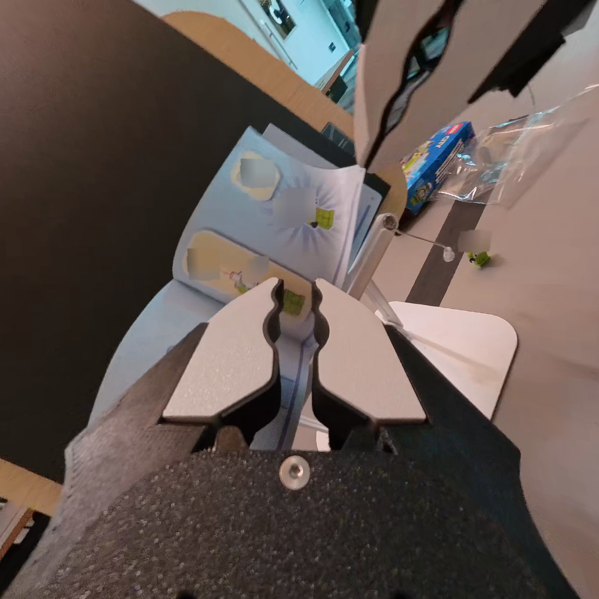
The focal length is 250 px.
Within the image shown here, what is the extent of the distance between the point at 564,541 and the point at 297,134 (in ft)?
1.105

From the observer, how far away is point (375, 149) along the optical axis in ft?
0.489

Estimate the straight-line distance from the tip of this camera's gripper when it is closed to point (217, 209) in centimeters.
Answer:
8.2

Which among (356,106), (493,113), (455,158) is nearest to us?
(356,106)

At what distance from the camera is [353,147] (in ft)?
0.680

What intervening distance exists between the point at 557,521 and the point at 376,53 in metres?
0.306

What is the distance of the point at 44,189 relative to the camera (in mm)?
154

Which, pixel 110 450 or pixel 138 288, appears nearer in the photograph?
pixel 110 450

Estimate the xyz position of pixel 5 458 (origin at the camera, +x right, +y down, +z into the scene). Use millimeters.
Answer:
(-163, 88, 139)

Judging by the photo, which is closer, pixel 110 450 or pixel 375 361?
pixel 110 450

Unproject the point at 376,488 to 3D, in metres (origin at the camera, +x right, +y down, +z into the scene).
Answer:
(0.014, 0.035, 0.047)

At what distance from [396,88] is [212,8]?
5.563 m

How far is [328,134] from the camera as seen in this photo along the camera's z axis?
0.669 ft

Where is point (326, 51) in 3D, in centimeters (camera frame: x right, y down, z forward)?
(50.3, -467.1, 473.6)

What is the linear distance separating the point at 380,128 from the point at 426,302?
0.246 metres

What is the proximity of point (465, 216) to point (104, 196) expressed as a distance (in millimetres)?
414

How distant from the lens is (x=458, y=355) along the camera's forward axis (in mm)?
265

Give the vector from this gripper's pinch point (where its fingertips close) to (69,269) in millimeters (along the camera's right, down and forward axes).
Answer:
(-138, -9, 8)

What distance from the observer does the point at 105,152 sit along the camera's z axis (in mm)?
163

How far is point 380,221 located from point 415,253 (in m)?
0.229

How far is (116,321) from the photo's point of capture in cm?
15.4

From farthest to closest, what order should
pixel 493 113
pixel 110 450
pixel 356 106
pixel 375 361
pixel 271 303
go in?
pixel 493 113 → pixel 356 106 → pixel 271 303 → pixel 375 361 → pixel 110 450

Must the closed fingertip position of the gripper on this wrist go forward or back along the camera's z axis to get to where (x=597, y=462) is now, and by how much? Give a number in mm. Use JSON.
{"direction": "forward", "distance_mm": 28}

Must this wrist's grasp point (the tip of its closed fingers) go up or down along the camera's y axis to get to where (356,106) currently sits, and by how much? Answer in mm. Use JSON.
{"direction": "up", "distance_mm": 97}

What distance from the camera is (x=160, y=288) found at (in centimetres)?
16.0

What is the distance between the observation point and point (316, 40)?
4619 mm
